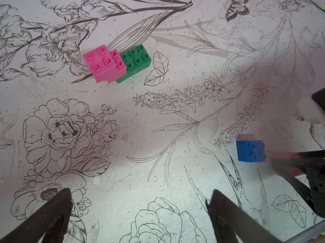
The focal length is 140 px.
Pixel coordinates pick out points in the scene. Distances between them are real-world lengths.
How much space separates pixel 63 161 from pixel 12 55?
17.9 cm

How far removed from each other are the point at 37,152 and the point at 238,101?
13.43 inches

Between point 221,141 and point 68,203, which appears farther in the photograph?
point 221,141

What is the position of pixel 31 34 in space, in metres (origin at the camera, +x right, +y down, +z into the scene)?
(-0.215, -0.135, 0.196)

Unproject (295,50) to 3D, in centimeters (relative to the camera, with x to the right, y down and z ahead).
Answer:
(26.9, -13.8, 33.4)

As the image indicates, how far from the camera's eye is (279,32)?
1.086 feet

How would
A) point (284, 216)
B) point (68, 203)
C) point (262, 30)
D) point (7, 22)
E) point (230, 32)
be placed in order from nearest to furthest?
1. point (68, 203)
2. point (7, 22)
3. point (284, 216)
4. point (230, 32)
5. point (262, 30)

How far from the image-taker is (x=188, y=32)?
27.4 centimetres

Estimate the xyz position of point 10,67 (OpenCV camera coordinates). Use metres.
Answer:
(-0.236, -0.079, 0.181)

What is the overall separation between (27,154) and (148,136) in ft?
0.582

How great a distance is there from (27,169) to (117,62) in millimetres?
190

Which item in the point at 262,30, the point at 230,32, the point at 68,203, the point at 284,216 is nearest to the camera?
the point at 68,203

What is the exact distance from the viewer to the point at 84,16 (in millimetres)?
224

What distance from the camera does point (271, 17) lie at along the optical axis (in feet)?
1.092

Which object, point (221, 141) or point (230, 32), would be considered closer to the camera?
point (221, 141)

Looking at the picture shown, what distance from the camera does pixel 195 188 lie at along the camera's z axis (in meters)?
0.234

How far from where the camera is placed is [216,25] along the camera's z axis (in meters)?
0.293

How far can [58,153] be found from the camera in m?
0.186

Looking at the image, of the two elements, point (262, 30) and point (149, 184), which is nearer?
point (149, 184)

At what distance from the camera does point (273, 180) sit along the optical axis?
273mm

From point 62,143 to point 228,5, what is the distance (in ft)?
1.313

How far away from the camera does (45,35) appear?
202 mm

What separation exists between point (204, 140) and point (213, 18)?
0.229 m
